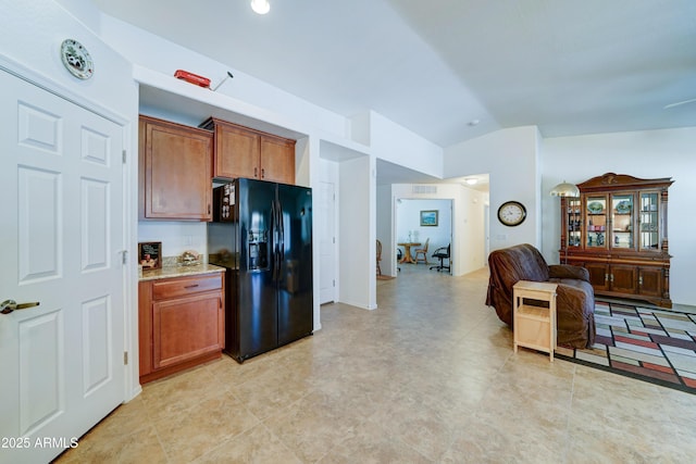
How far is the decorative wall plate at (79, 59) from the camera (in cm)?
162.4
